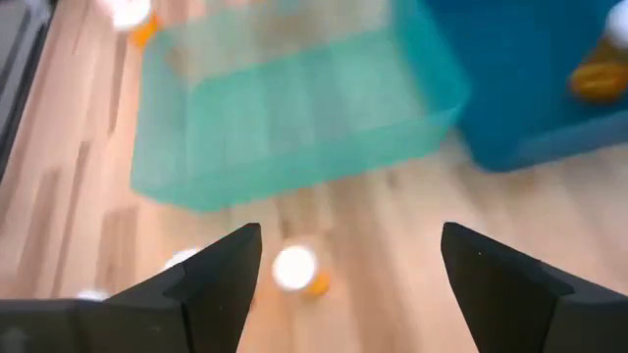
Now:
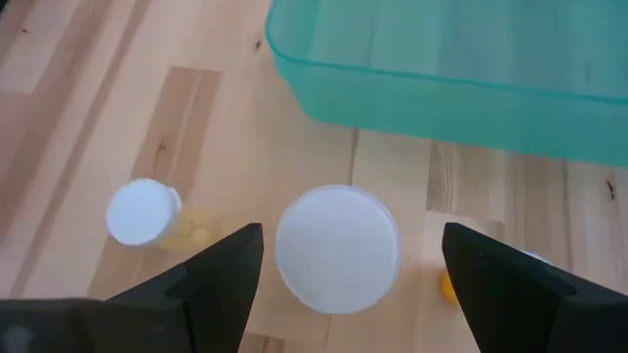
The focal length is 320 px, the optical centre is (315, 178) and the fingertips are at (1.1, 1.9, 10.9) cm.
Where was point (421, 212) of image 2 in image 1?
[280, 244]
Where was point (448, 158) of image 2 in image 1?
[289, 201]
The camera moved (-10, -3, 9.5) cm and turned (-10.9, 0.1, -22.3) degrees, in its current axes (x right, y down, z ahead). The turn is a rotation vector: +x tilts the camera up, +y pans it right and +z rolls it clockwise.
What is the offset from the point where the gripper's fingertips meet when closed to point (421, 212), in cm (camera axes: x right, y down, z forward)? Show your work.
In image 1: (280, 244)
Lens distortion: small
With the camera's turn undone = (280, 244) rotated by (10.9, -0.1, 22.3) degrees = (270, 166)
Shift in x = 270 - 421 = -151 px
Pixels from centre = 270 - 315 = -45 px
Depth = (focal length * move right - pixels from centre * move ahead) / shift = (320 * (-10) - (-45) * 9.5) / (-151) = (-3200 - (-427.5)) / (-151) = -2772.5 / (-151) = 18.4 cm
Right of the camera = (x - centre x) * depth / focal length = (421 - 315) * 18.4 / 320 = 6.1 cm
Down from the camera = (y - centre y) * depth / focal length = (212 - 178) * 18.4 / 320 = 2.0 cm
From the fingertips = (right, down, depth) - fingertips = (6.1, 2.0, 18.4) - (1.1, 1.9, 10.9) = (5.0, 0.1, 7.5) cm
Between the fingers? no
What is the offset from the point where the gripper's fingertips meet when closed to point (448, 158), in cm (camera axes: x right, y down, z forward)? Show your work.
In image 1: (289, 201)
Lens distortion: small
With the camera's turn undone = (289, 201) rotated by (10.9, -0.1, 22.3) degrees = (293, 130)
Shift in x = 293 - 448 = -155 px
Pixels from centre = 293 - 315 = -22 px
Depth = (focal length * move right - pixels from centre * move ahead) / shift = (320 * (-10) - (-22) * 9.5) / (-155) = (-3200 - (-209)) / (-155) = -2991 / (-155) = 19.3 cm
Right of the camera = (x - centre x) * depth / focal length = (448 - 315) * 19.3 / 320 = 8.0 cm
Down from the camera = (y - centre y) * depth / focal length = (158 - 178) * 19.3 / 320 = -1.2 cm
From the fingertips = (right, down, depth) - fingertips = (8.0, -1.2, 19.3) - (1.1, 1.9, 10.9) = (6.9, -3.1, 8.4) cm
Between the fingers? no
